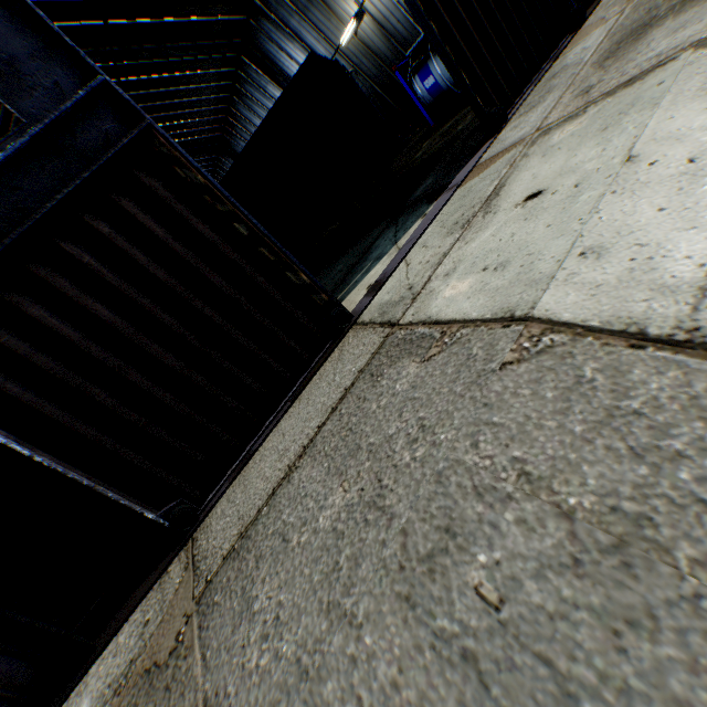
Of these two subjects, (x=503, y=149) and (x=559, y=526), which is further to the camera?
(x=503, y=149)

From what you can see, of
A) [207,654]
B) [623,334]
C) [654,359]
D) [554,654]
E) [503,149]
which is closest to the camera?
[554,654]

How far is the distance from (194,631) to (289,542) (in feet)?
4.92

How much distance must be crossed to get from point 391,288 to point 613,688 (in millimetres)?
5537

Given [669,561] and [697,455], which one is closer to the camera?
[669,561]

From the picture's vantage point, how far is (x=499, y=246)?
455 centimetres

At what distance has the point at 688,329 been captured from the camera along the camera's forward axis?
8.20 ft

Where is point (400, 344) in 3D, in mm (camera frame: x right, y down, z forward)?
(633, -127, 4766)

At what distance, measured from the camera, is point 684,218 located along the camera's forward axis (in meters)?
3.04

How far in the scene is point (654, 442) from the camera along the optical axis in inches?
87.4

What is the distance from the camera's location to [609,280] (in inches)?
121

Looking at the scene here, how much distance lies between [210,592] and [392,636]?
2767 millimetres

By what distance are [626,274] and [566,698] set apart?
2.98 meters

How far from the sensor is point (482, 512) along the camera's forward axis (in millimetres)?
2469

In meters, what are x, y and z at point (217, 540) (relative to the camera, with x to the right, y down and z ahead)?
(-1.87, 2.56, 4.84)

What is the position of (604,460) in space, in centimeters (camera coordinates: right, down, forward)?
(164, 70, 230)

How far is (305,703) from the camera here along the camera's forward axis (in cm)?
238

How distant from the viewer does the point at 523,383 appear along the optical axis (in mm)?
2916

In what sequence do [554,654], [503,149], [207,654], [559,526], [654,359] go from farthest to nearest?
[503,149] > [207,654] > [654,359] > [559,526] > [554,654]

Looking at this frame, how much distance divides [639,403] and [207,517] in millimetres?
5799

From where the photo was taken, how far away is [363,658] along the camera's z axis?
7.66ft

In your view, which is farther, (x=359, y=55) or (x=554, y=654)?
(x=359, y=55)

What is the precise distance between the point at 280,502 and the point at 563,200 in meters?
4.96
